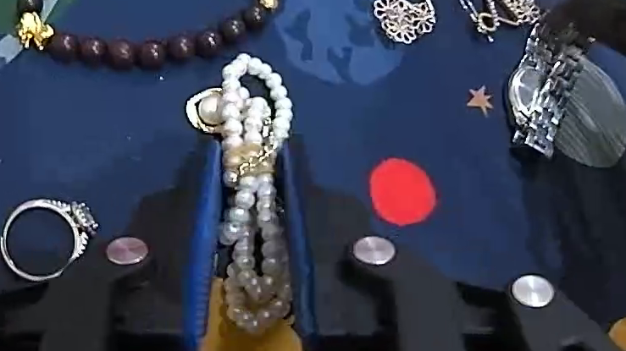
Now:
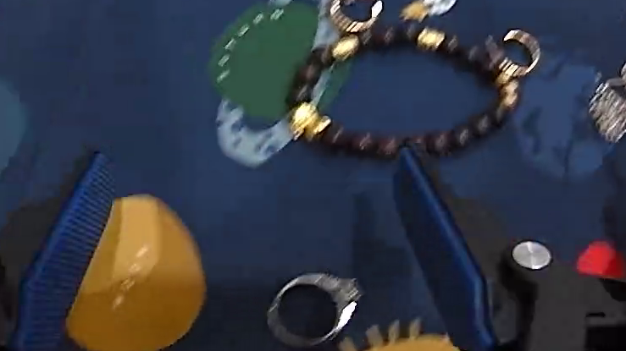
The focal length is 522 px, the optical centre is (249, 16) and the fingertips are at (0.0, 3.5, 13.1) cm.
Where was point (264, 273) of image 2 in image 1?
out of view
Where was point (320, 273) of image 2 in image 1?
[50, 197]
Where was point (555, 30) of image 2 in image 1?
out of view
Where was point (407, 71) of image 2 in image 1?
out of view
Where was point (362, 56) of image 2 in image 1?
out of view
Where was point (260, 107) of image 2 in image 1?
out of view
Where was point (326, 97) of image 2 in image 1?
[61, 5]
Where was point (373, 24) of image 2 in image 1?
out of view
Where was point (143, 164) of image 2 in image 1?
out of view
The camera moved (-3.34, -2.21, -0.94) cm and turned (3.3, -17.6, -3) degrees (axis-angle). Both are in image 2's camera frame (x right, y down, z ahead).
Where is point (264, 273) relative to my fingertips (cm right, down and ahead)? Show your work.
In image 1: out of view, so can't triangulate
Depth: about 13.2 cm
Right of the camera: about 0.4 cm
Down from the camera: about 7.1 cm
Offset = (right, down, depth) - fingertips = (0.4, 7.1, 13.2) - (0.0, 3.5, 13.1) = (0.4, 3.6, 0.1) cm
If I closed now, would that point be between the fingertips? no
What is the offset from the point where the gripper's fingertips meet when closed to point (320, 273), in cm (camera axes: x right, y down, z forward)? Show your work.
In image 1: (50, 197)
Lens distortion: too large to triangulate
Depth: about 13.1 cm
Right of the camera: about 2.0 cm
Down from the camera: about 7.1 cm
Offset = (right, down, depth) - fingertips = (2.0, 7.1, 13.1) - (0.0, 3.5, 13.1) = (2.0, 3.6, 0.0) cm
If I closed now, would that point be between the fingertips? no
